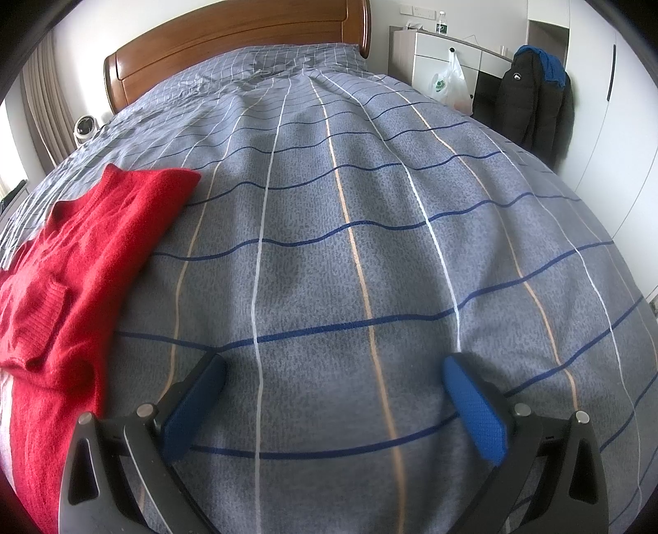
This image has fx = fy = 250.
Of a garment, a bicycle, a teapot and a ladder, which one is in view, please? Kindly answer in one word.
Garment

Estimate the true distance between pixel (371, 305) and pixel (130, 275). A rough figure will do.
0.13 m

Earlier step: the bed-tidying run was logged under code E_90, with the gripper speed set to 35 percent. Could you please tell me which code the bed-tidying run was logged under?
Code E_90

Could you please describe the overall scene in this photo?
A bedroom is seen from a gripper held over a bed with a wooden headboard and a grey bedspread crossed by blue, white and tan lines. A red knitted garment lies on the left side of the bed. White furniture, a plastic bag and a dark jacket with something blue on it are in the background.

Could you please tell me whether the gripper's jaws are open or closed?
The gripper's jaws are open.

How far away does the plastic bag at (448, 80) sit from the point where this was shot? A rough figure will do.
0.86 m

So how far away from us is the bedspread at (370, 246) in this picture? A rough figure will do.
0.12 m

